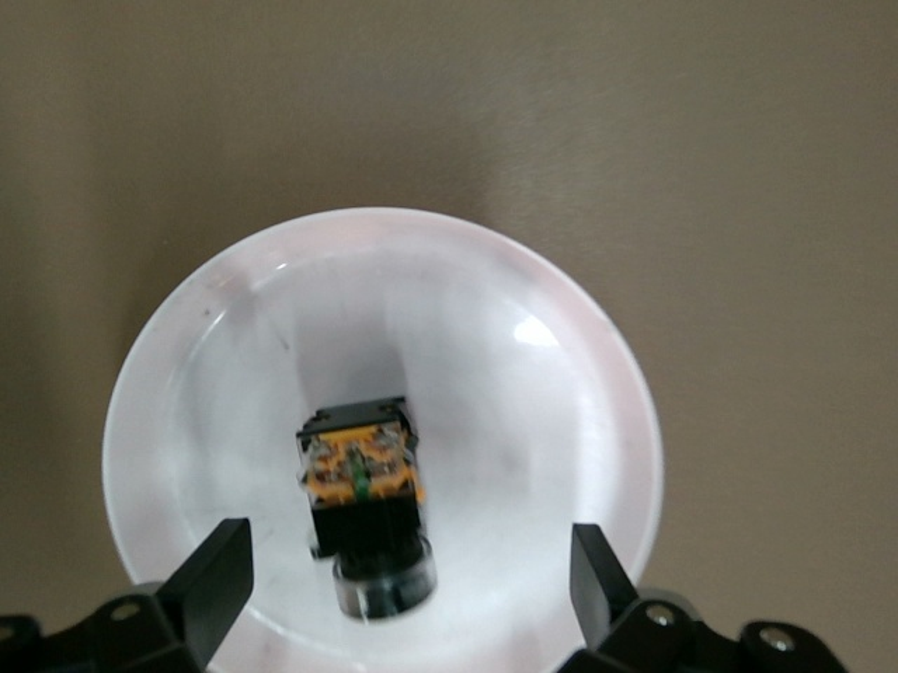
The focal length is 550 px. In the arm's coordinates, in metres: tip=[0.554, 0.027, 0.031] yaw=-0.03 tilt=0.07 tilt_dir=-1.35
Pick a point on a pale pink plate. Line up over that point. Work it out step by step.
Pale pink plate: pixel (561, 321)
Where the gripper would land: (417, 521)
Offset right in the image ≈ 0.048 m
Offset up in the image ≈ 0.061 m
Image right, in the arm's axes = (cos(yaw), sin(yaw)) = (cos(-0.03), sin(-0.03)) = (1.000, -0.030)
Image up, in the arm's axes = (-sin(yaw), cos(yaw)) = (0.030, 1.000)
Move = offset right × image right + offset up × image up = 0.048 × (1.000, -0.030) + 0.061 × (0.030, 1.000) = (0.050, 0.060) m
Target = tip + move = (0.554, 0.027) + (0.050, 0.060) = (0.604, 0.087) m
Length of the move = √(0.050² + 0.060²) = 0.078 m
Lined up before the move (within 0.02 m)? 0.078 ≥ 0.02, so no
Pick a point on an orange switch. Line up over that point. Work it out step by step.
Orange switch: pixel (362, 484)
Where the gripper would land: (417, 521)
Offset right in the image ≈ -0.016 m
Offset up in the image ≈ 0.014 m
Image right, in the arm's axes = (cos(yaw), sin(yaw)) = (cos(-0.03), sin(-0.03)) = (1.000, -0.030)
Image up, in the arm's axes = (-sin(yaw), cos(yaw)) = (0.030, 1.000)
Move = offset right × image right + offset up × image up = -0.016 × (1.000, -0.030) + 0.014 × (0.030, 1.000) = (-0.016, 0.014) m
Target = tip + move = (0.554, 0.027) + (-0.016, 0.014) = (0.538, 0.041) m
Length of the move = √((-0.016)² + 0.014²) = 0.021 m
Lined up before the move (within 0.02 m)? 0.021 ≥ 0.02, so no
